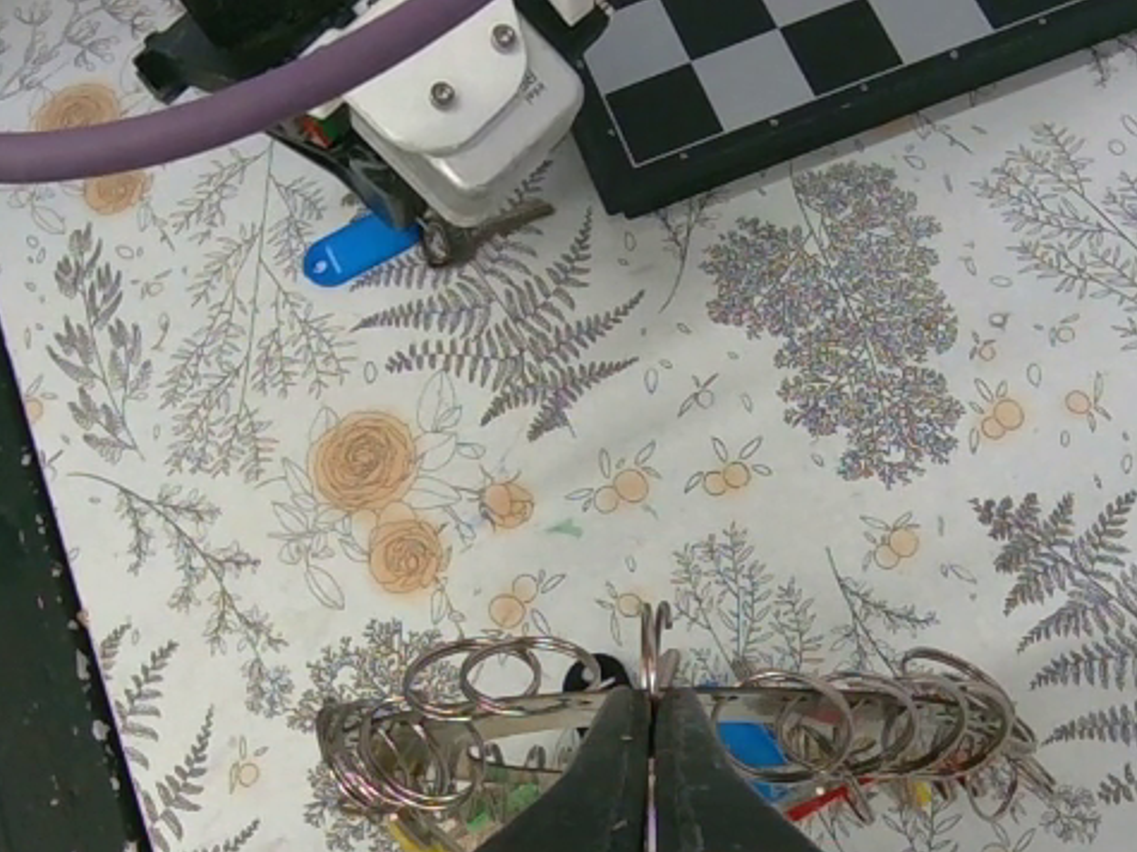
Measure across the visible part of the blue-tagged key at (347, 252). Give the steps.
Physical span ≈ 3.9 cm
Endpoints: (308, 274), (397, 227)
Apparent span = √((397 - 308)² + (274 - 227)²) = 101 px
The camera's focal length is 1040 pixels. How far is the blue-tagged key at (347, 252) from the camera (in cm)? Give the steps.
Depth = focal length · physical span / apparent span = 1040 · 3.9 / 101 = 40.2 cm
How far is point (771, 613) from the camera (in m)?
0.344
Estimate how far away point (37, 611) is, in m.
0.370
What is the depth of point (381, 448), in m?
0.376
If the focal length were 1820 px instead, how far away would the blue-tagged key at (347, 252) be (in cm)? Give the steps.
Depth = focal length · physical span / apparent span = 1820 · 3.9 / 101 = 70.3 cm
